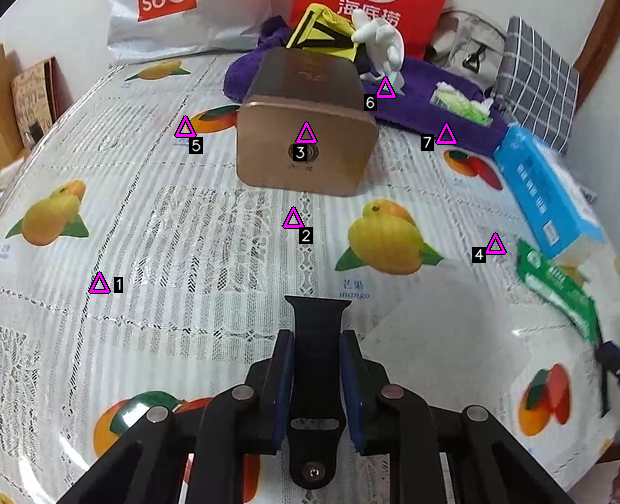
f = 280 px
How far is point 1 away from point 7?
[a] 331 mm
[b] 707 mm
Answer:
[a] 331 mm
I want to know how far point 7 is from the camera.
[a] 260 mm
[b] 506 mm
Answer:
[a] 260 mm
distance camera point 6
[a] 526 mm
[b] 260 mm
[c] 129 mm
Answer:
[b] 260 mm
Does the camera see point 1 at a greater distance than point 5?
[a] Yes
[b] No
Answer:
[b] No
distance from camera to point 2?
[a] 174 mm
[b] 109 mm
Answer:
[a] 174 mm
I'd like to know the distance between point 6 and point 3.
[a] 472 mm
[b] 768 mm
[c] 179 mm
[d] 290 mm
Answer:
[c] 179 mm
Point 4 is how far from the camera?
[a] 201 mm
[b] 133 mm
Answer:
[a] 201 mm
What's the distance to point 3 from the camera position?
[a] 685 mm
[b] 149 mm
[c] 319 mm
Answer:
[b] 149 mm
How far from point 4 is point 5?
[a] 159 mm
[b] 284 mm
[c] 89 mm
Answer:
[b] 284 mm
